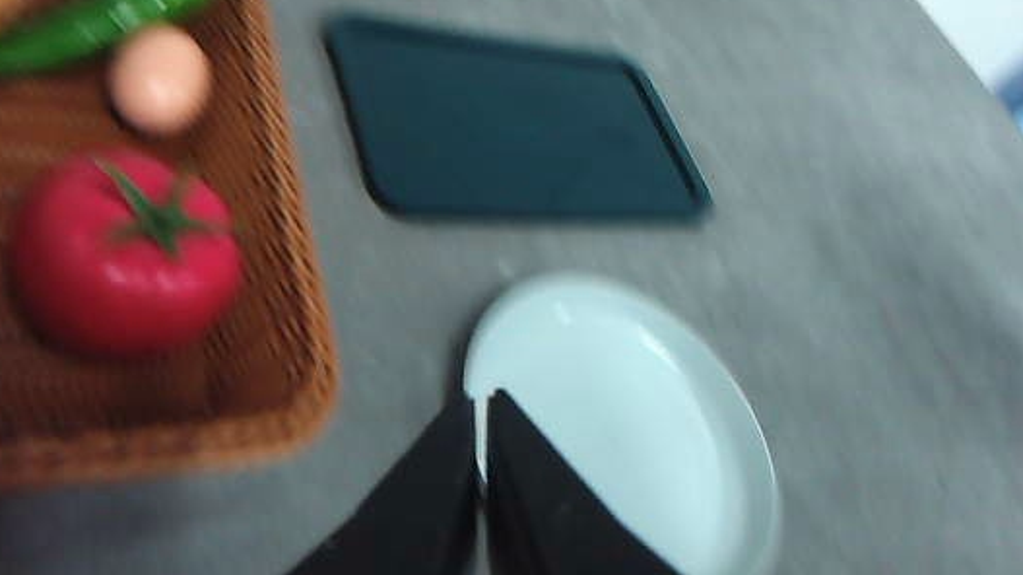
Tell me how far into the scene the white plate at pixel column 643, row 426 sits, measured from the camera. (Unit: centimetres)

48.0 centimetres

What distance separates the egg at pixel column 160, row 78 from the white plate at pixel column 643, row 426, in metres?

0.305 metres

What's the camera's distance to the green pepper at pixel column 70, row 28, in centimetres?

41.2 centimetres

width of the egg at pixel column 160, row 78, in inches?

1.9 inches

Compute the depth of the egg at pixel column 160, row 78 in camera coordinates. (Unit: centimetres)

40.8 centimetres

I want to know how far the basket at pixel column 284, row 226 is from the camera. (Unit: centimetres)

37.1 centimetres

